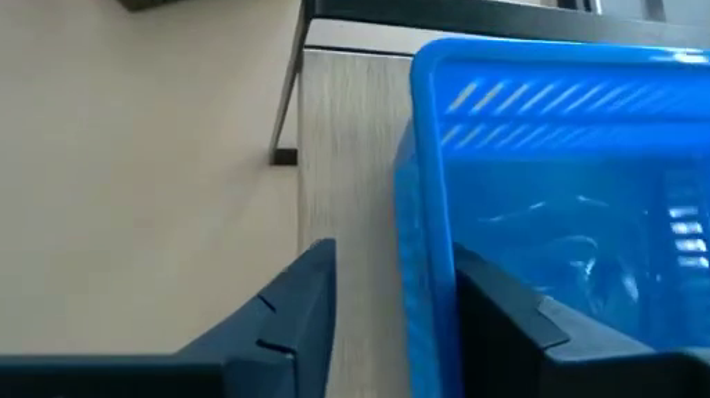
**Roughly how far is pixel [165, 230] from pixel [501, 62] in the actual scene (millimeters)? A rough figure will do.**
225mm

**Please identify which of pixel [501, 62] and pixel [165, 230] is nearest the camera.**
Pixel [501, 62]

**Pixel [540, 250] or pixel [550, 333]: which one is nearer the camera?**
Pixel [550, 333]

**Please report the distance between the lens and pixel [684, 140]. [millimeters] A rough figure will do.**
150mm

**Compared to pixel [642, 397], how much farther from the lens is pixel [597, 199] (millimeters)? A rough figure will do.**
106mm

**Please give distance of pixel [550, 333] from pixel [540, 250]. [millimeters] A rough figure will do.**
82mm

